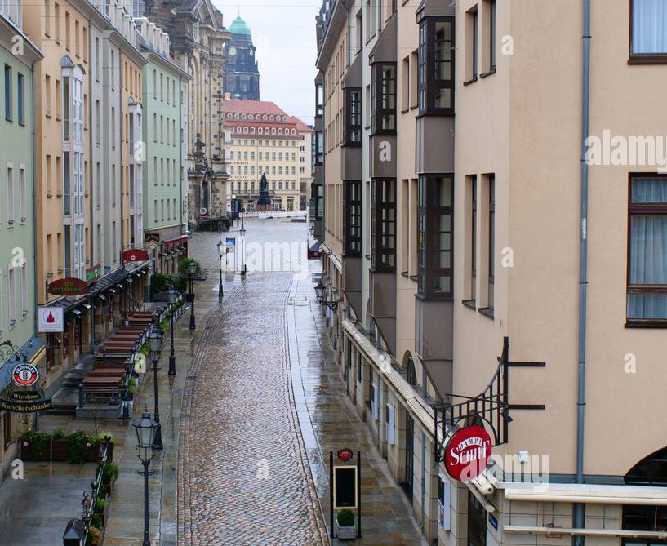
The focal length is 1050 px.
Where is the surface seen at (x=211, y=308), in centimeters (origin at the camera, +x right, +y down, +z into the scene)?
(-776, 228, 6609)

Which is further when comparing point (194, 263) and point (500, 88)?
point (194, 263)

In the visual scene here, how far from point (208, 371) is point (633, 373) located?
30.4 metres

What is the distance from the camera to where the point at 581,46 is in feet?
46.5

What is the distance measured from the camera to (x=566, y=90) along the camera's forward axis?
14.2 meters

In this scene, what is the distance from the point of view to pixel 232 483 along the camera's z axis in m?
26.6

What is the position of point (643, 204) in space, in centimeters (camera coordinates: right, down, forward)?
(414, -91, 1437)

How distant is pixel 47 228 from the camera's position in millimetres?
35501

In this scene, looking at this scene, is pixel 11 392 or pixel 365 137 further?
pixel 365 137

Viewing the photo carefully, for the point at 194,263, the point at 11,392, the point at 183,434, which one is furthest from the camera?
the point at 194,263

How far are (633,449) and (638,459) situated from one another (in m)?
0.14

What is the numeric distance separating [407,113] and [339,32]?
24.4m

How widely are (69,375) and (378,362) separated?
16.1m

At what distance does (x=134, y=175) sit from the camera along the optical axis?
60.0 m

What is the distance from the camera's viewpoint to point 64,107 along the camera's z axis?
38.3m

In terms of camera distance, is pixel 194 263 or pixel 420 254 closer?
pixel 420 254

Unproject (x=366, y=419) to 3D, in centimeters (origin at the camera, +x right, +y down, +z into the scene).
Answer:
(104, 471, 3361)

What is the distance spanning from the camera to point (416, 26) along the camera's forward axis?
2389cm

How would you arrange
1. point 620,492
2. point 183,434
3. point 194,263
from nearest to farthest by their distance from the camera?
point 620,492 < point 183,434 < point 194,263

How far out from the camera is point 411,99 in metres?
23.9

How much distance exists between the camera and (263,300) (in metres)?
71.1

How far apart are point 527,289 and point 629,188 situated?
74.6 inches

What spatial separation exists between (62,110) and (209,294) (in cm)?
3805
